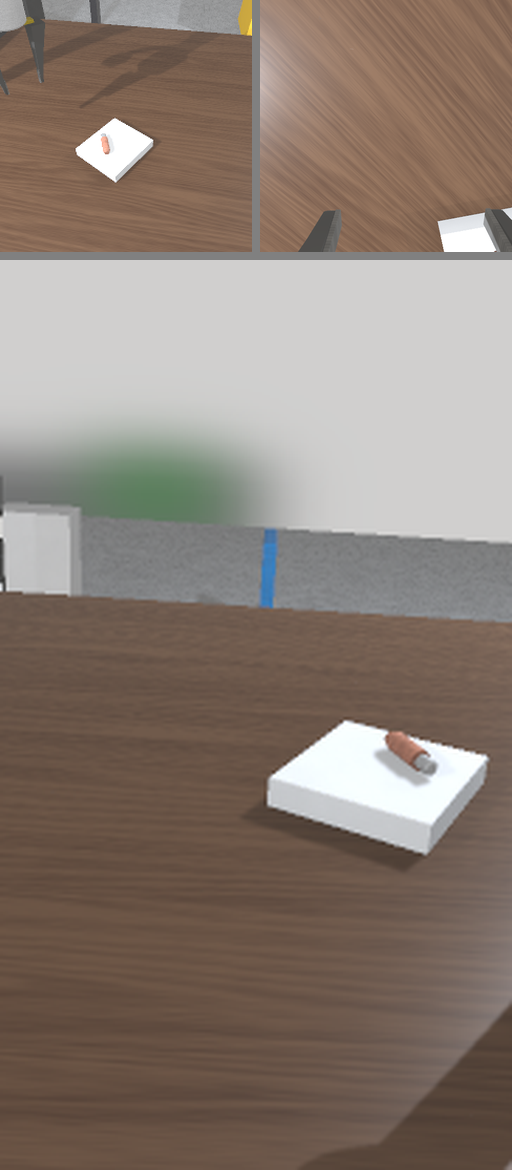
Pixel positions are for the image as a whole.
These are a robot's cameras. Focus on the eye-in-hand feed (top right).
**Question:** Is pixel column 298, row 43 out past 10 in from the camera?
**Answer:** nope

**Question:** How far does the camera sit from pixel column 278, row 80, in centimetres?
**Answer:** 22.5

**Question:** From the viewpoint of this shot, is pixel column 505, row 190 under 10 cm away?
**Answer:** nope

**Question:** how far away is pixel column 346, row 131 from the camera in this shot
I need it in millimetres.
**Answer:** 239

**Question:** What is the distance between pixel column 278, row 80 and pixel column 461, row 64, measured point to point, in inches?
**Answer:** 6.2

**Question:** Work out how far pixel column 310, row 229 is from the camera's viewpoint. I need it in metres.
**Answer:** 0.279

